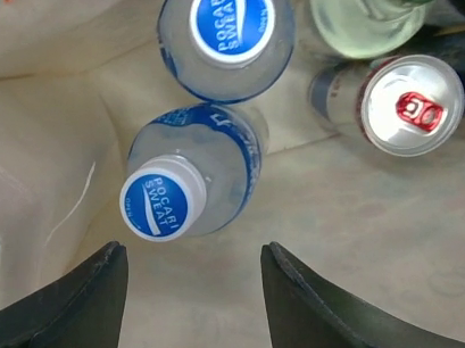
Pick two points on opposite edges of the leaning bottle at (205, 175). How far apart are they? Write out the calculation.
Physical size ~ 6.0 cm
Edge pixels: (128, 161), (255, 185)
Size in the image = sqrt((255 - 128)**2 + (185 - 161)**2) = 129 px
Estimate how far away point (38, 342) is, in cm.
6.9
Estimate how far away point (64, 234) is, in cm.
17.9
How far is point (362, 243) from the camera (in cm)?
26.1
